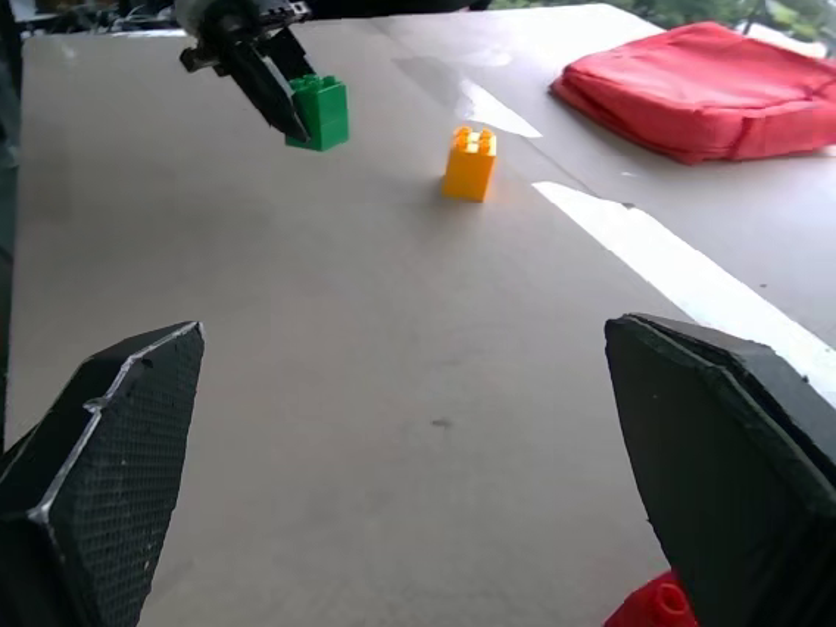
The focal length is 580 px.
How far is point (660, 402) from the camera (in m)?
0.081
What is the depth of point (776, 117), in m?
0.463
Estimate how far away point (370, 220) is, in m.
0.383
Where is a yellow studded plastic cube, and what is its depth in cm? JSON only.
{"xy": [471, 162], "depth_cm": 39.4}
